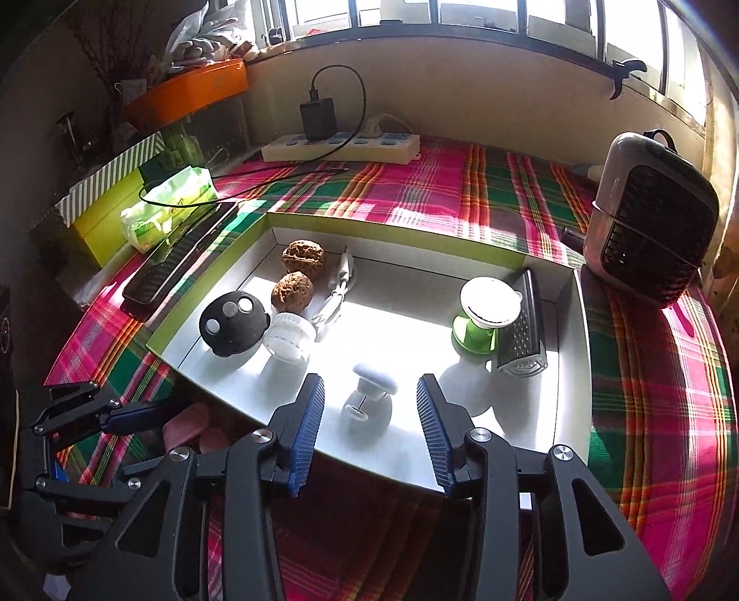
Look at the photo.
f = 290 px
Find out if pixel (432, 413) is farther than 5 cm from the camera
Yep

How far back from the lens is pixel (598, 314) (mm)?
Close to 165 mm.

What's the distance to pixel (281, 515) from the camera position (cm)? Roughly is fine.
Maybe 11 cm.

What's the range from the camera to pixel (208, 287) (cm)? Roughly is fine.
Its depth is about 18 cm.

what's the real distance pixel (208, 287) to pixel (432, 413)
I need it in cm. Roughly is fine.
17 cm

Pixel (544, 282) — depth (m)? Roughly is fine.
Pixel (544, 282) sits about 0.17 m away.

